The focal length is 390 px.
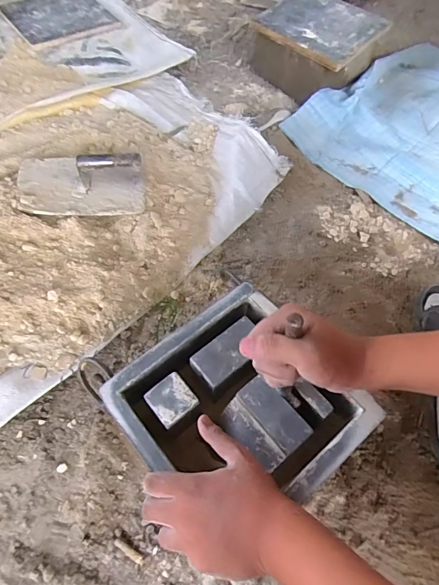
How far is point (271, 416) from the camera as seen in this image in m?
0.450

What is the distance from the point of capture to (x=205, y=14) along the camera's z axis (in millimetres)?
1132

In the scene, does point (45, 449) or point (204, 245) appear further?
point (204, 245)

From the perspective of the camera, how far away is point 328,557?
295 millimetres

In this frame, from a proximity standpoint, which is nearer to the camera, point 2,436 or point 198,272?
point 2,436

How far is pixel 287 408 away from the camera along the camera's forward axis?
1.500ft

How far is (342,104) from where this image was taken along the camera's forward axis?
887 millimetres

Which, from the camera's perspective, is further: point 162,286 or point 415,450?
point 162,286

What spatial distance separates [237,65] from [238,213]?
0.507m

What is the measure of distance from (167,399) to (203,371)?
0.178ft

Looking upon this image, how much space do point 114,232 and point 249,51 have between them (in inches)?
27.26

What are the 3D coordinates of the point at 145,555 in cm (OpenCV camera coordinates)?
(-9.2, 32.5, 48.6)

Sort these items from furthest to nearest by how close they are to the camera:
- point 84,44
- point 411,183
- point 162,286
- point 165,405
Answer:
1. point 84,44
2. point 411,183
3. point 162,286
4. point 165,405

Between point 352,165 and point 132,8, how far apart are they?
81.2 centimetres

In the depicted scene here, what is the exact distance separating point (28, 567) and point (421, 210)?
0.861 m

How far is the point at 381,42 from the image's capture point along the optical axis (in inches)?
42.81

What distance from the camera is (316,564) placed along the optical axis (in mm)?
295

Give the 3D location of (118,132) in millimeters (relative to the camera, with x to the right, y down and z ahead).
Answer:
(-204, -321, 792)

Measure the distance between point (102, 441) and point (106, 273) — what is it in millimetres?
256

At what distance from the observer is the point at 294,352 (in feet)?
1.112

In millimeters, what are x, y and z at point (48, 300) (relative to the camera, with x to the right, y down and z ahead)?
(-267, 12, 615)

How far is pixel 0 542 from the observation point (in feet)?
1.617

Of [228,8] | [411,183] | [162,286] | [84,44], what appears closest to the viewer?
[162,286]
